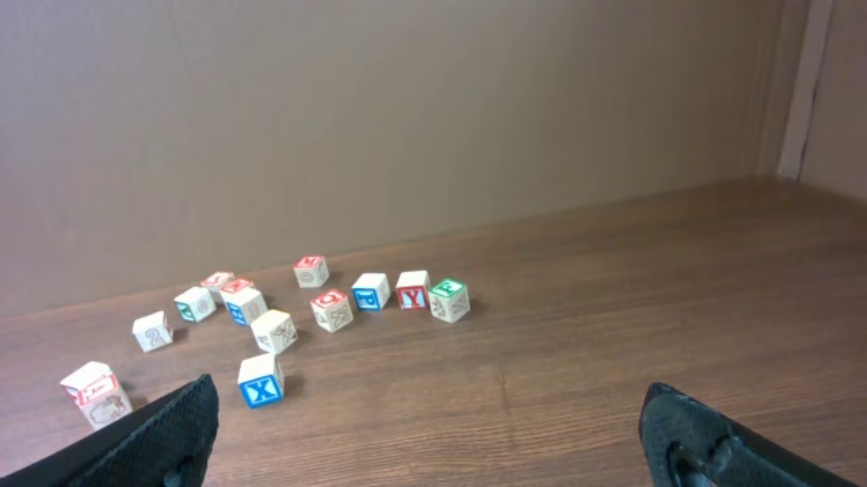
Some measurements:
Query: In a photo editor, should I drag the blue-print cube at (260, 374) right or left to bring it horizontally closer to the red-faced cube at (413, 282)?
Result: right
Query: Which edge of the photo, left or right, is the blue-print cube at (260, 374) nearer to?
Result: left
